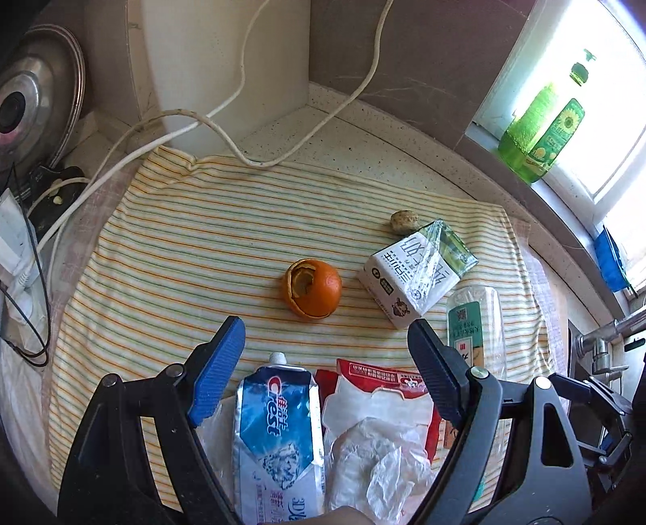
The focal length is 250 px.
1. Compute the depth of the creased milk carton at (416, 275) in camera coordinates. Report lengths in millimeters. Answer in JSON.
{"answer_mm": 191}
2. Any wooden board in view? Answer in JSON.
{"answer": false}
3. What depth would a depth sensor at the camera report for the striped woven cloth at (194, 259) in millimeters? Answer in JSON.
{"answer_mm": 199}
